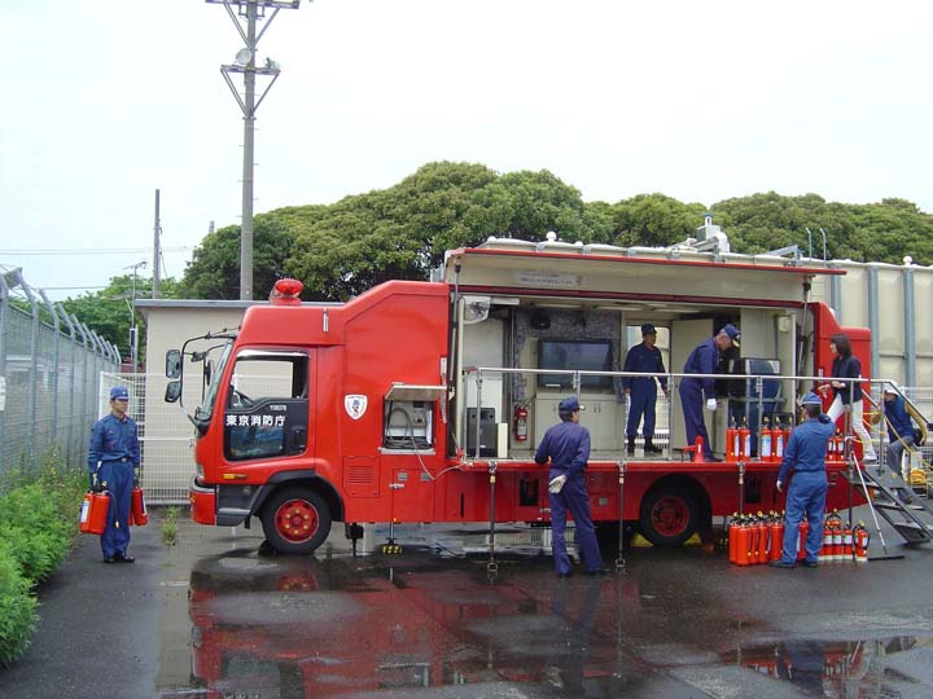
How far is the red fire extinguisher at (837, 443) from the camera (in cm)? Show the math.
Edges: (836, 429), (833, 461)
Actual size ≈ 40.4 cm
Size in the image = sqrt((836 - 833)^2 + (461 - 429)^2) = 32 px
Focal length ≈ 1020 px
Distance from the camera = focal length * actual size / size in the image = 1020 * 40.4 / 32 = 1287.8 cm
